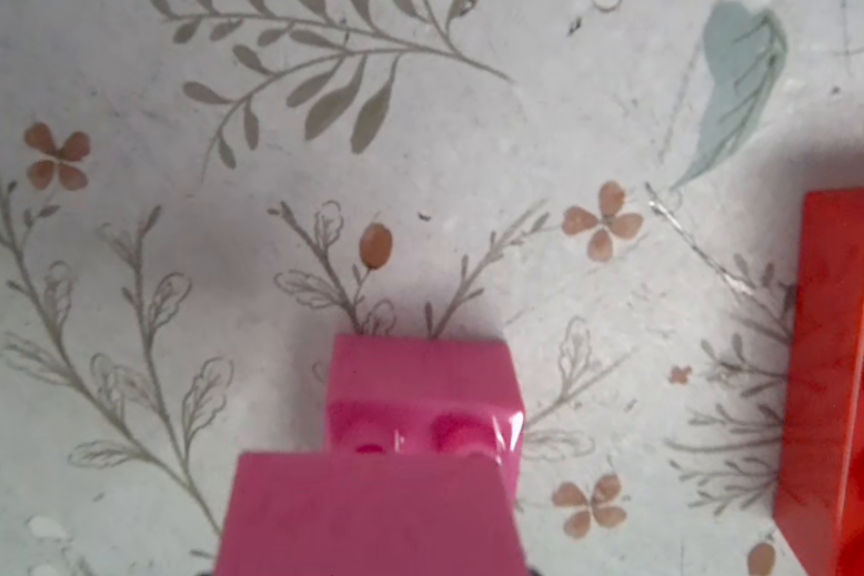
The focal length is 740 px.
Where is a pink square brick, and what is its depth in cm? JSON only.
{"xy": [417, 397], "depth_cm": 11.5}
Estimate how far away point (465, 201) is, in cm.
12.4
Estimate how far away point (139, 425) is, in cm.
13.9
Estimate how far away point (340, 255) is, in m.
0.128
